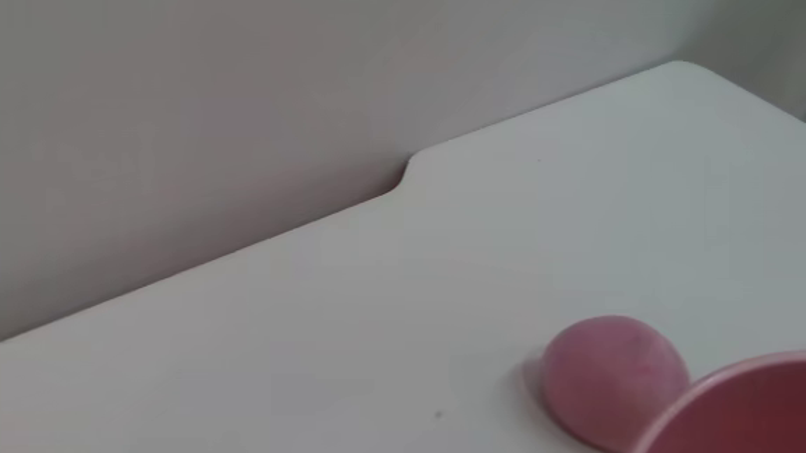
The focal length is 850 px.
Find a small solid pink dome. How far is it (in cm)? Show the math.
Position in the image: (612, 372)
Opposite edges: (562, 423), (652, 330)
Size in the image = sqrt((652 - 562)^2 + (423 - 330)^2) = 129 px
Physical size: about 5.9 cm
Distance from the camera = focal length * physical size / size in the image = 850 * 5.9 / 129 = 38.9 cm
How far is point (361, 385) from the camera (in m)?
0.39
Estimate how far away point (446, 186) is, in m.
0.54
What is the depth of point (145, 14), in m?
0.35
